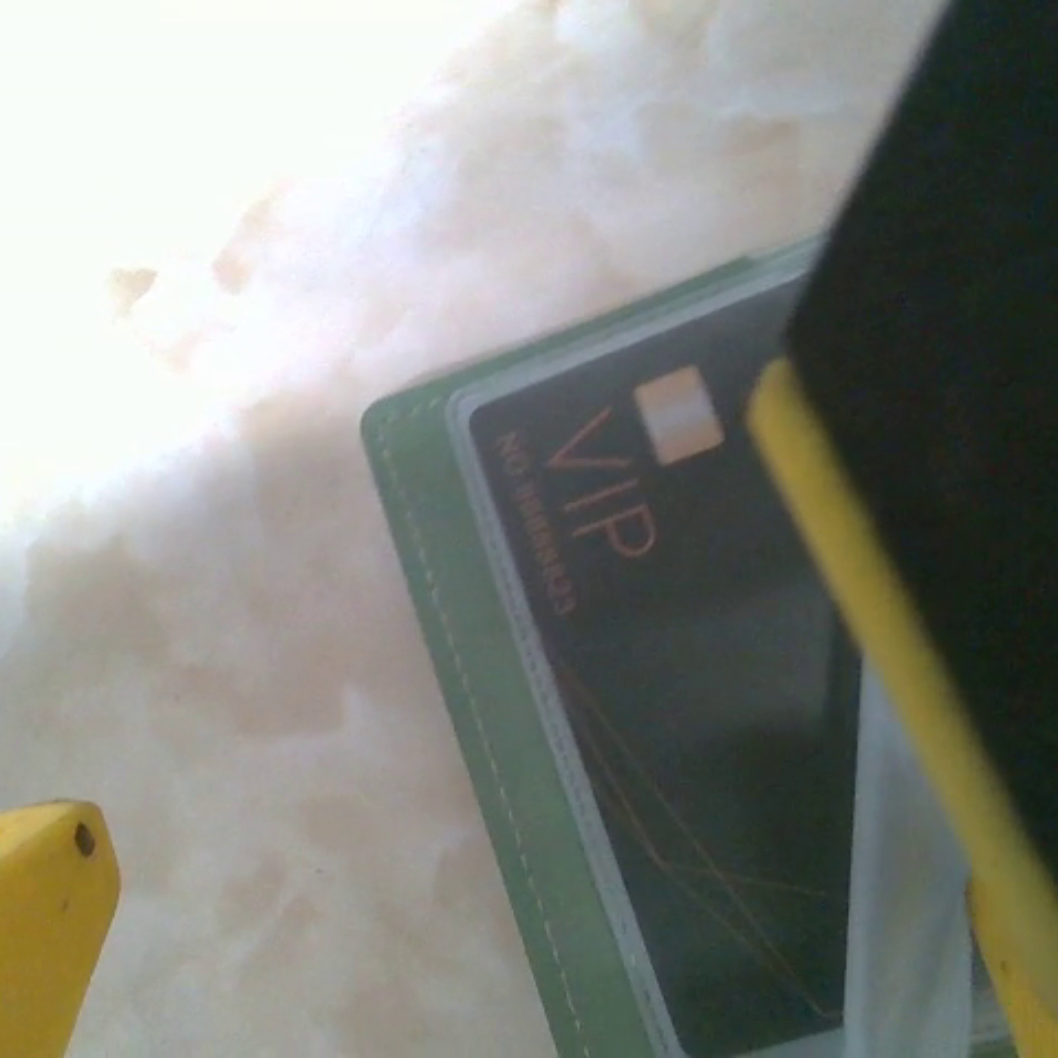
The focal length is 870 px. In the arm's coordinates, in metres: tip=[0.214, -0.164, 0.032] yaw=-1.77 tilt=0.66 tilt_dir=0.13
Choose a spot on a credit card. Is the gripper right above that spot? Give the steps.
Credit card: at (673, 662)
Spot straight below the gripper: (570, 829)
Error right in the image ≈ 0.013 m
Error up in the image ≈ 0.020 m
Image right, in the arm's axes = (cos(yaw), sin(yaw)) = (cos(-1.77), sin(-1.77)) = (-0.198, -0.980)
Image up, in the arm's axes = (-sin(yaw), cos(yaw)) = (0.980, -0.198)
Move = error right × image right + error up × image up = 0.013 × (-0.198, -0.980) + 0.020 × (0.980, -0.198) = (0.017, -0.017) m
Goal = tip + move = (0.214, -0.164) + (0.017, -0.017) = (0.231, -0.181) m
Length of the move = √(0.017² + (-0.017)²) = 0.024 m
Lined up (within 0.02 m)? 0.024 ≥ 0.02, so no
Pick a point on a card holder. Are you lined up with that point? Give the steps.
Card holder: at (472, 662)
Spot straight below the gripper: (570, 829)
Error right in the image ≈ -0.012 m
Error up in the image ≈ 0.021 m
Image right, in the arm's axes = (cos(yaw), sin(yaw)) = (cos(-1.77), sin(-1.77)) = (-0.198, -0.980)
Image up, in the arm's axes = (-sin(yaw), cos(yaw)) = (0.980, -0.198)
Move = error right × image right + error up × image up = -0.012 × (-0.198, -0.980) + 0.021 × (0.980, -0.198) = (0.023, 0.008) m
Goal = tip + move = (0.214, -0.164) + (0.023, 0.008) = (0.237, -0.156) m
Length of the move = √(0.023² + 0.008²) = 0.024 m
Lined up (within 0.02 m)? 0.024 ≥ 0.02, so no
